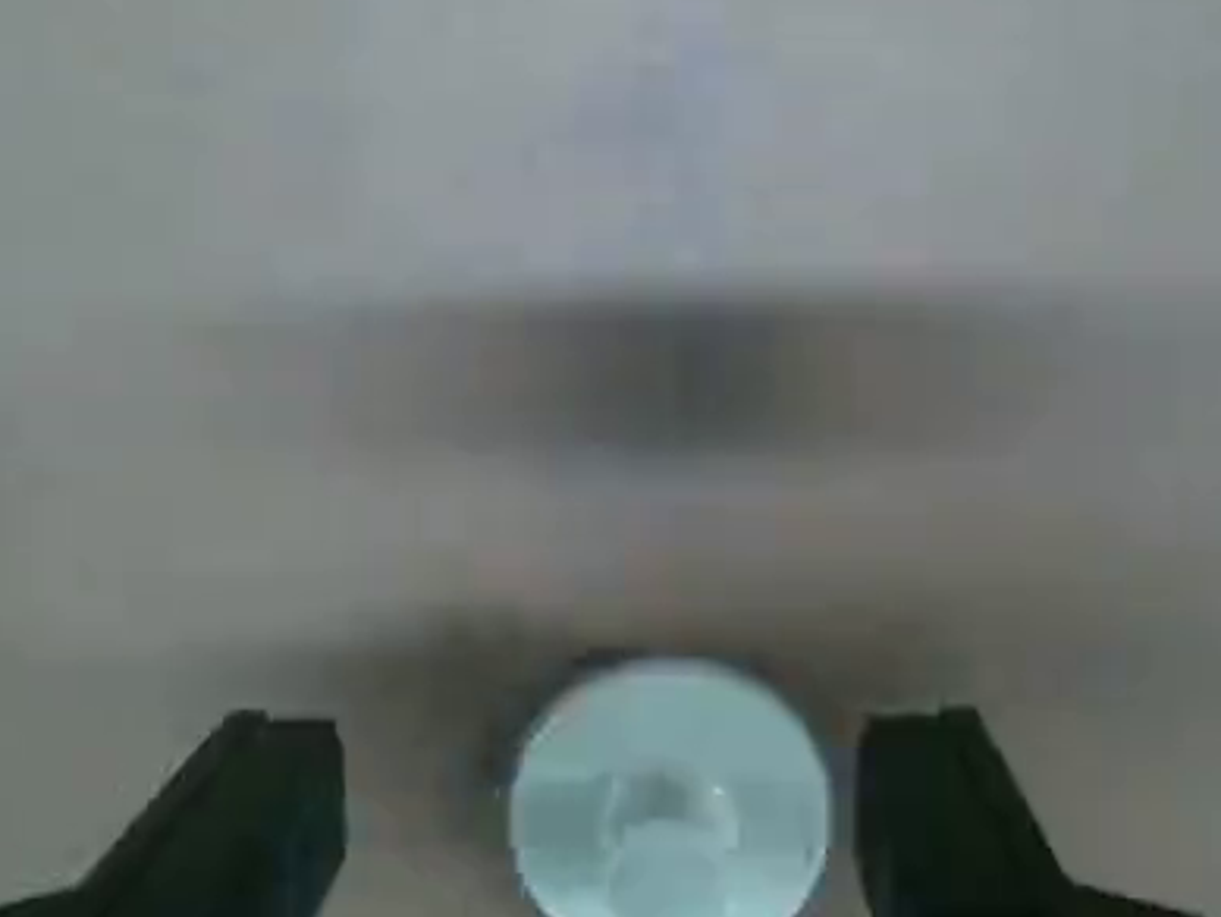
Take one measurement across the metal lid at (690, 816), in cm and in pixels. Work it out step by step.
Real span ≈ 6.2 cm
Opposite edges: (506, 816), (833, 816)
Span in the image = 833 − 506 = 327 px
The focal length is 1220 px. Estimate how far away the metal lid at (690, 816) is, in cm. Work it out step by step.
Depth = focal length × real span ÷ span in the image = 1220 × 6.2 ÷ 327 = 23.1 cm
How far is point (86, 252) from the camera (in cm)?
22.5
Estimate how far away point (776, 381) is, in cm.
22.6
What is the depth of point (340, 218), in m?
0.224
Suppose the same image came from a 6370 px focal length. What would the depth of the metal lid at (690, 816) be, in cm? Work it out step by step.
Depth = focal length × real span ÷ span in the image = 6370 × 6.2 ÷ 327 = 120.8 cm
